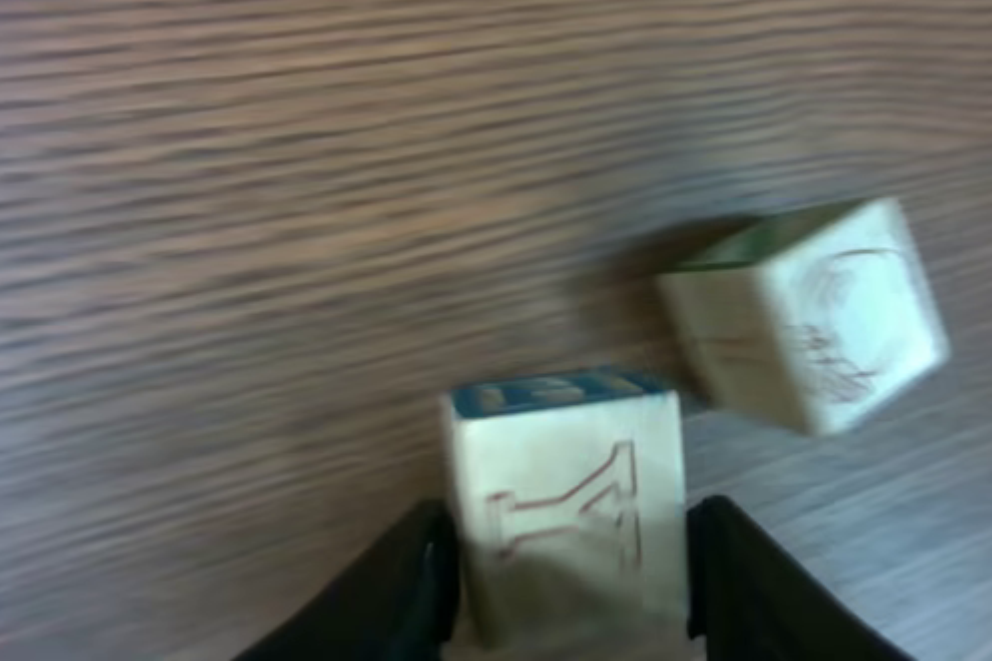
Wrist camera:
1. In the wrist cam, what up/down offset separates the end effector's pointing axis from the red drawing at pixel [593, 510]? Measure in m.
Up: 0.010 metres.
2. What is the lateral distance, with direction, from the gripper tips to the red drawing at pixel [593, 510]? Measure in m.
Right: 0.003 metres.
